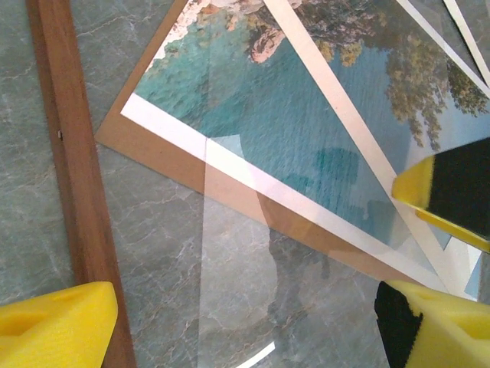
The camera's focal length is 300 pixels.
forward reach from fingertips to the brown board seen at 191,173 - 0.11 m
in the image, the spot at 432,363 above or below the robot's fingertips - below
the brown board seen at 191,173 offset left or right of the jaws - 0.04 m left
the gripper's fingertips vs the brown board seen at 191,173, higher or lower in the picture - lower
